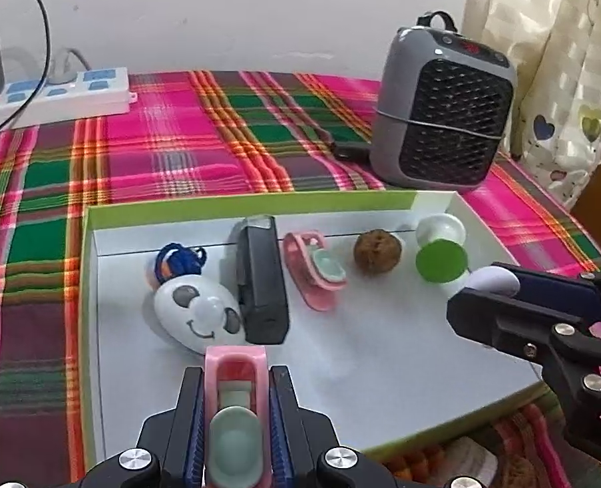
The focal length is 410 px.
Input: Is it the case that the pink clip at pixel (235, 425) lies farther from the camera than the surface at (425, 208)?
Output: no
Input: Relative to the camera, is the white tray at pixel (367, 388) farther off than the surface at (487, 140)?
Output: no
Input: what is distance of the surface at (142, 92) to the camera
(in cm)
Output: 39.4 centimetres
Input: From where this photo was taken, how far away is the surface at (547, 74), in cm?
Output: 61.4 centimetres
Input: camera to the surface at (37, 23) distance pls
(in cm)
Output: 38.5 centimetres
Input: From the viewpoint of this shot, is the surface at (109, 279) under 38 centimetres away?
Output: yes
